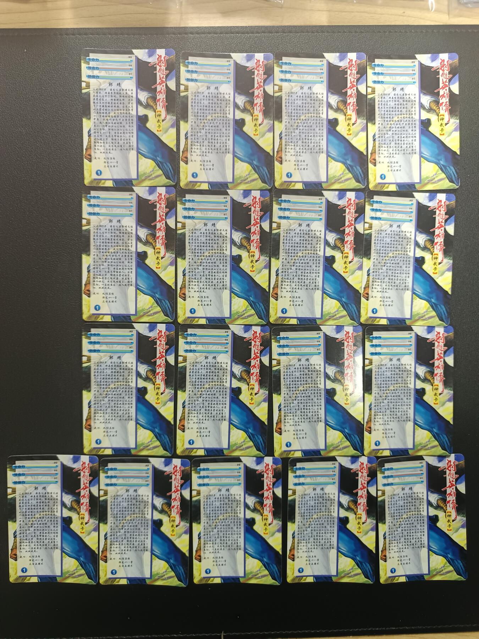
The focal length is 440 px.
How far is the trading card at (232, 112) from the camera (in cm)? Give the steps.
Edge pixels: (226, 53), (226, 189)
True size ~ 8.8 cm
Size in the image = 189 - 53 = 136 px
Distance = focal length * true size / size in the image = 440 * 8.8 / 136 = 28.5 cm
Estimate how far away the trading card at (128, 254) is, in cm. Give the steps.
Edge pixels: (129, 187), (129, 321)
True size ~ 8.7 cm
Size in the image = 321 - 187 = 134 px
Distance = focal length * true size / size in the image = 440 * 8.7 / 134 = 28.6 cm
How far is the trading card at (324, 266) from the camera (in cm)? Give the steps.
Edge pixels: (317, 192), (317, 324)
True size ~ 8.7 cm
Size in the image = 324 - 192 = 132 px
Distance = focal length * true size / size in the image = 440 * 8.7 / 132 = 29.0 cm
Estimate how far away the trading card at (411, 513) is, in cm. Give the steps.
Edge pixels: (422, 456), (422, 580)
True size ~ 8.4 cm
Size in the image = 580 - 456 = 124 px
Distance = focal length * true size / size in the image = 440 * 8.4 / 124 = 29.8 cm
